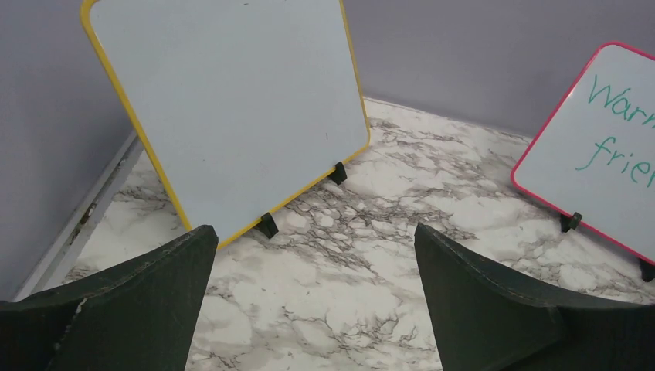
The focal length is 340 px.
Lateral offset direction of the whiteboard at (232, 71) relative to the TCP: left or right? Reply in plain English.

Should be left.

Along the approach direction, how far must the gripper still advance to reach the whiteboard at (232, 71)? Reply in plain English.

Around 10.8 inches forward.

